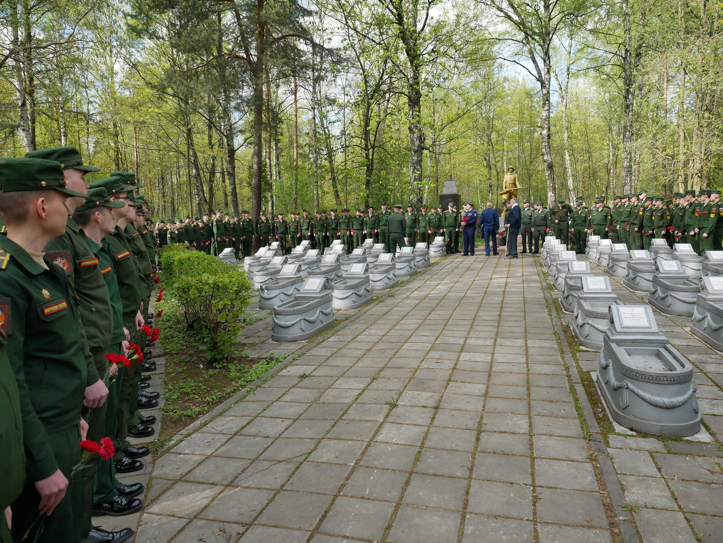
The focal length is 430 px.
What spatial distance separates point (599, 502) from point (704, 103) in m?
19.4

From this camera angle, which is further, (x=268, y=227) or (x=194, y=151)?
(x=194, y=151)

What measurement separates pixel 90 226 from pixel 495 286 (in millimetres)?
9406

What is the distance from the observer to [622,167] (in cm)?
3262

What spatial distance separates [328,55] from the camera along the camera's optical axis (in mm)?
17234

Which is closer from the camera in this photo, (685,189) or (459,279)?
(459,279)

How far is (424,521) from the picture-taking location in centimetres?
263

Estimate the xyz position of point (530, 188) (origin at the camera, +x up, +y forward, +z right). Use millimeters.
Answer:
(8812, 45344, 17866)

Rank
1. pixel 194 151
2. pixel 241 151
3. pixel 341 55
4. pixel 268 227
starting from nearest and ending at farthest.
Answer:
1. pixel 341 55
2. pixel 268 227
3. pixel 194 151
4. pixel 241 151

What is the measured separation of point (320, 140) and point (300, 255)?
240 inches

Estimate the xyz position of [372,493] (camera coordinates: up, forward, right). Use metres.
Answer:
(-1.52, 2.92, 0.07)

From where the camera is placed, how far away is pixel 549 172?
19.5m

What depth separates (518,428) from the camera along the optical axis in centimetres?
375

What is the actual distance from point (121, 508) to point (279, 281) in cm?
747

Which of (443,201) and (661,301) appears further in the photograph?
(443,201)

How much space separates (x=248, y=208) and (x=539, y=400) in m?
46.2

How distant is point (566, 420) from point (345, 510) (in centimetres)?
226

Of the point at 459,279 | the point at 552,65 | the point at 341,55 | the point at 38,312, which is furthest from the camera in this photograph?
the point at 552,65

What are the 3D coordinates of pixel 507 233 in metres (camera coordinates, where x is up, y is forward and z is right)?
(1.45, 16.14, 5.51)

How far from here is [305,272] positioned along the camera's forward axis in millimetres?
12734

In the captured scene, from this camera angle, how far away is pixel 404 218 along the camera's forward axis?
51.7 ft

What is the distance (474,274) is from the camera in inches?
500

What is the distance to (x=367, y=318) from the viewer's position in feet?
27.0
